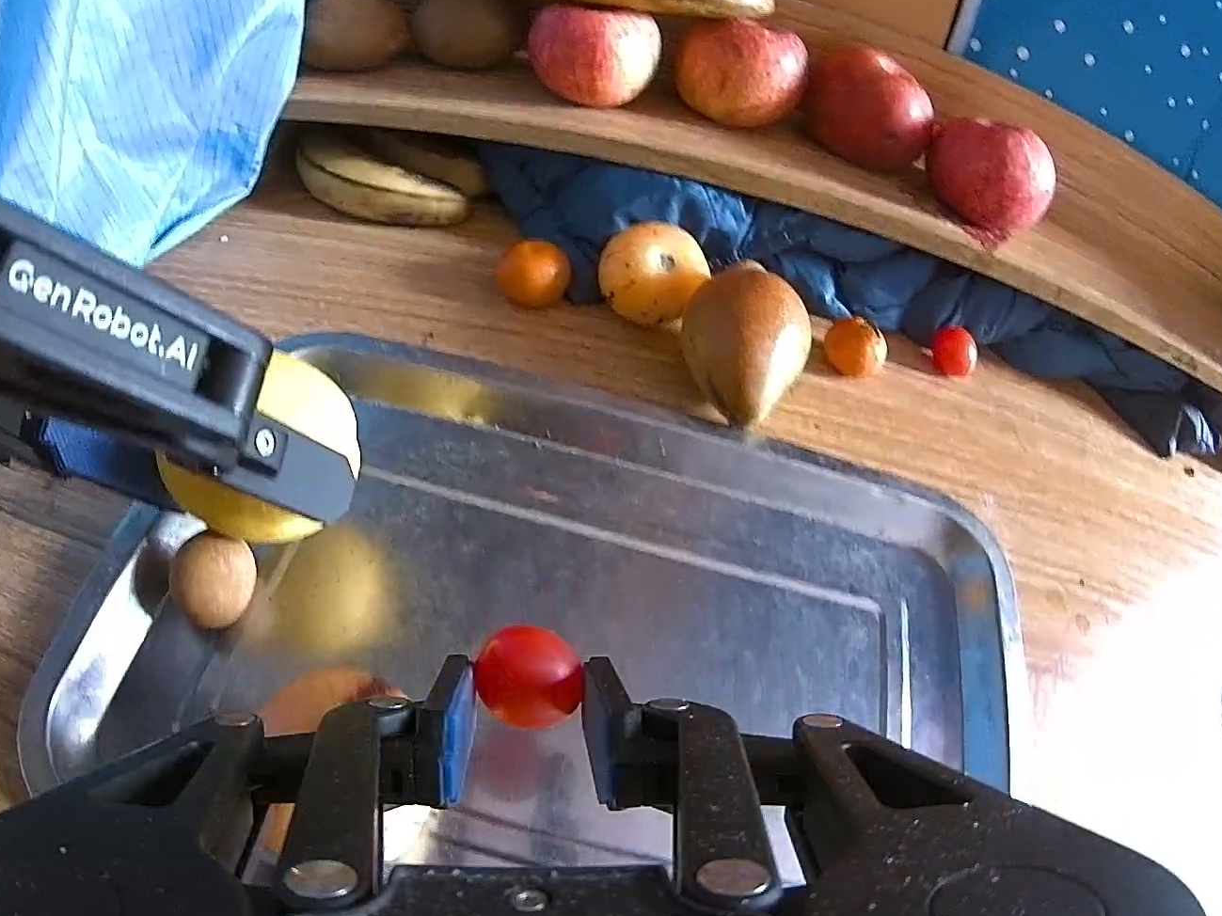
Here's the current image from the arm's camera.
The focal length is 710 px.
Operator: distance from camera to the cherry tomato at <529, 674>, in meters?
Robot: The depth is 0.133 meters.
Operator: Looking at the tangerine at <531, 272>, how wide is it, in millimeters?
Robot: 32 millimeters wide.
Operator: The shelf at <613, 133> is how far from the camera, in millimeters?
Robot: Depth: 293 millimeters.
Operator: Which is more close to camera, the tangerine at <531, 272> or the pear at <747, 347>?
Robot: The nearer one is the pear.
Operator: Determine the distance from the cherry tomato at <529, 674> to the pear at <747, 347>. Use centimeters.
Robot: They're about 16.2 centimeters apart.
